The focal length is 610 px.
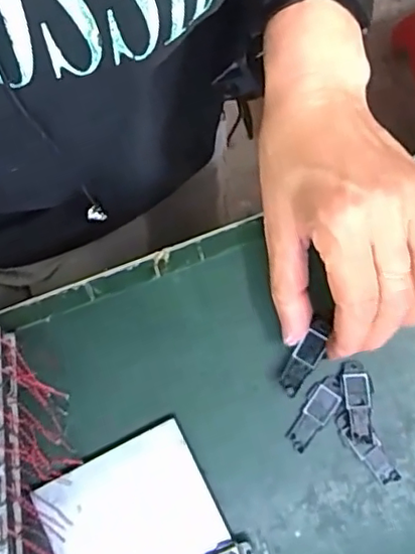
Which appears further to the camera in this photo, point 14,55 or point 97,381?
point 97,381

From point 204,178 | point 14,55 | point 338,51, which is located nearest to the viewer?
point 14,55

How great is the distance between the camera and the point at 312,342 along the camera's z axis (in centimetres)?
31.6

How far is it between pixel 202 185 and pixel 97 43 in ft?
0.963

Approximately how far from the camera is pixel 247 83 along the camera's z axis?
340mm

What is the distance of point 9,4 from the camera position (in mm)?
176

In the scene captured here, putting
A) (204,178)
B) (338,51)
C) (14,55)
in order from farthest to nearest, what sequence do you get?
(204,178)
(338,51)
(14,55)

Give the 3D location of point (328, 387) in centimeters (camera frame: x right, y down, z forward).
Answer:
(6.3, 5.7, 32.3)

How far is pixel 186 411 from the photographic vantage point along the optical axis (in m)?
0.322

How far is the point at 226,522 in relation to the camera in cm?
31.4

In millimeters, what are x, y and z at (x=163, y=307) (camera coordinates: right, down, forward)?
(-24, 16, 331)

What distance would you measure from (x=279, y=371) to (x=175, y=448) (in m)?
0.066

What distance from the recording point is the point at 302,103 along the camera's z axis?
293 millimetres

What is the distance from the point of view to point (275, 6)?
30.9 centimetres

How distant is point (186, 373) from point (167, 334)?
22 millimetres

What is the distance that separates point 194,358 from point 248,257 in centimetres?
6.1

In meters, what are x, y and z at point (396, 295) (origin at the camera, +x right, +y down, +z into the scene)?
(0.086, 0.008, 0.282)

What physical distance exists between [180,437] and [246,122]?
286mm

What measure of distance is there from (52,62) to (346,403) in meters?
0.221

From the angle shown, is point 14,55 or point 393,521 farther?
point 393,521

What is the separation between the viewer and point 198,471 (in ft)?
1.040

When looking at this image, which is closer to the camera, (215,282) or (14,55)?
(14,55)

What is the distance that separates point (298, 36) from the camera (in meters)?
0.300
